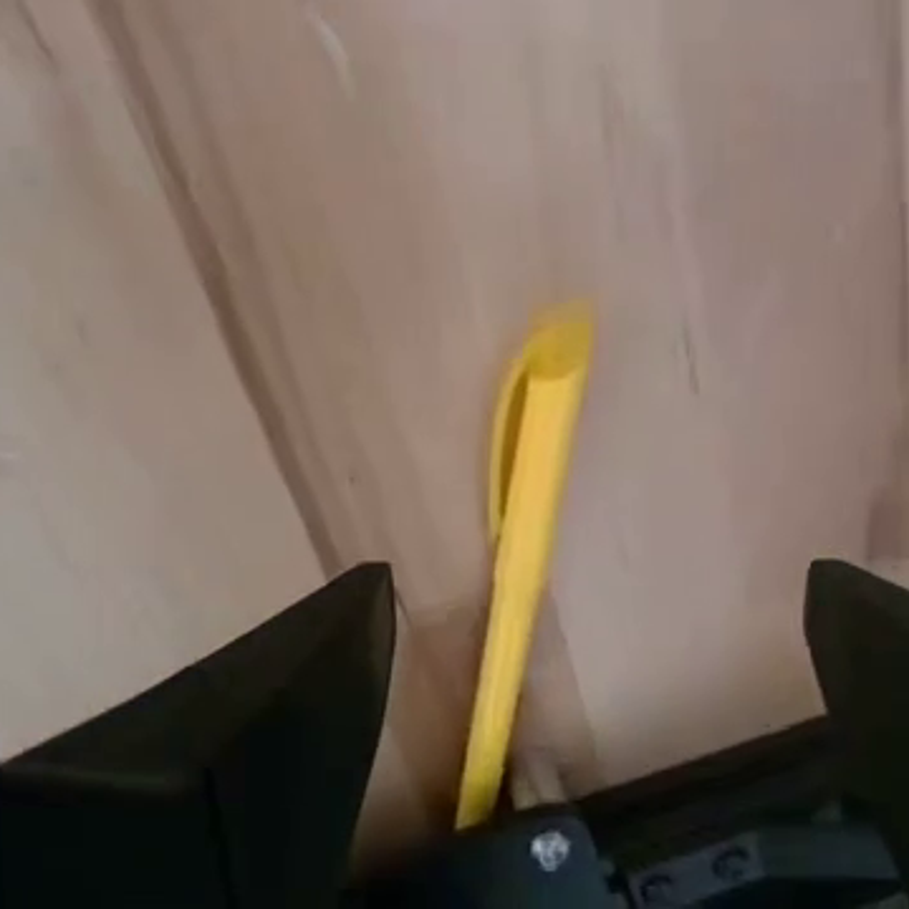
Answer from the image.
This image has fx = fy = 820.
Ignoring left-right and up-down, how far ahead of the fingers along the tool axis is the yellow marker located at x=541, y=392? Give it in meters. -> 0.066
How much lateral travel brings the tool tip in line with the yellow marker? Give it in meters. -> left by 0.009
